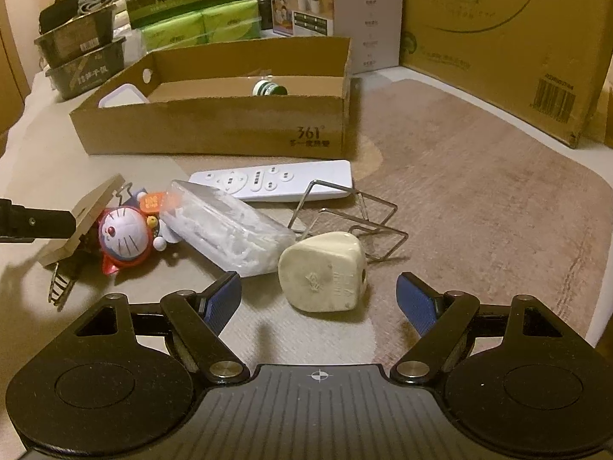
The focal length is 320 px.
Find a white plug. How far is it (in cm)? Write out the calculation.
Position in the image: (320, 272)
Edge pixels: (278, 274), (365, 270)
Size in the image = sqrt((365 - 278)**2 + (274 - 270)**2) = 87 px
Physical size ~ 5.2 cm
Depth = focal length * physical size / size in the image = 320 * 5.2 / 87 = 19.1 cm
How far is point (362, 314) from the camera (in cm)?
19.1
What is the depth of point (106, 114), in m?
0.291
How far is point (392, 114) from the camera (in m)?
0.372
